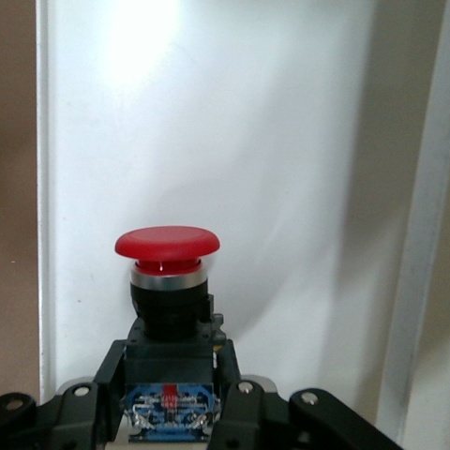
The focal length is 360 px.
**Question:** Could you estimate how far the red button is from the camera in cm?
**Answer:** 13.0 centimetres

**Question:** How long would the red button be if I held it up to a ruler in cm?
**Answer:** 3.7 centimetres

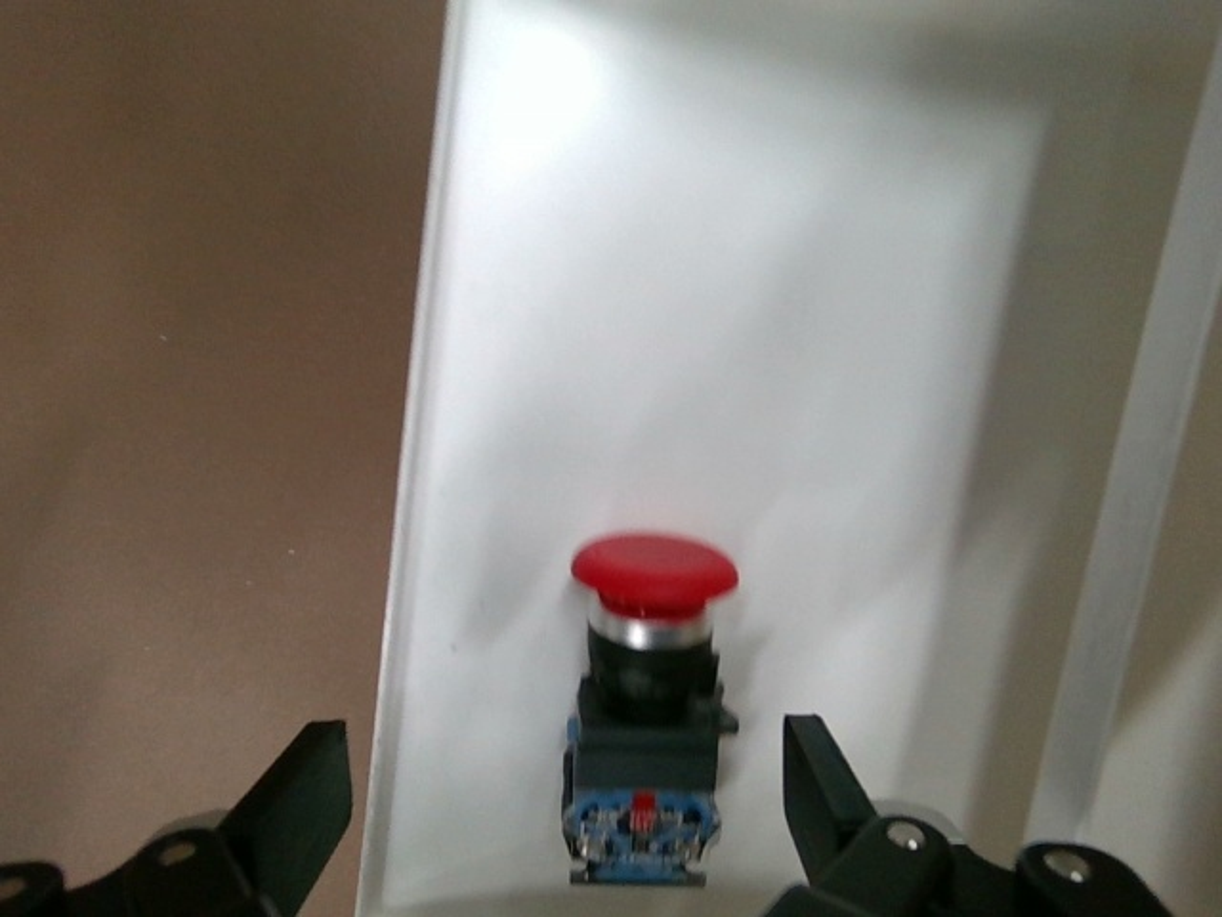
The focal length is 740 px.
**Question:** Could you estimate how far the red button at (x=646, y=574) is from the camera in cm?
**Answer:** 18.0 centimetres

